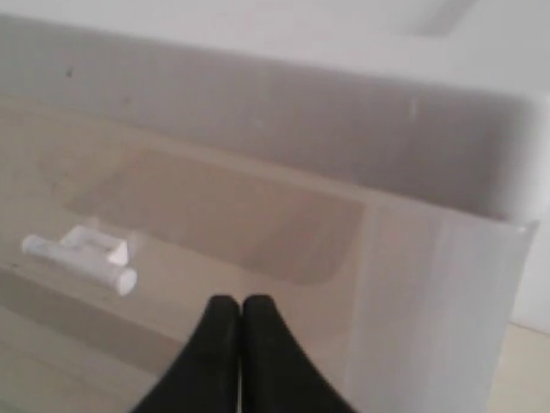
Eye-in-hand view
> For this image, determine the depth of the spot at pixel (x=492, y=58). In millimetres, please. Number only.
94
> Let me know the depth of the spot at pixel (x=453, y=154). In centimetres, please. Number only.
8.8
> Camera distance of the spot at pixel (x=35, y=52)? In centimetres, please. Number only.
11.8
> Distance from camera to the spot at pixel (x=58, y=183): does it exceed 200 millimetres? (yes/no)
No.
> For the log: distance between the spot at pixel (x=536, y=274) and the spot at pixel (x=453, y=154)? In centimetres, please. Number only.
30.2
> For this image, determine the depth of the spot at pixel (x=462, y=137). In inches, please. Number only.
3.4
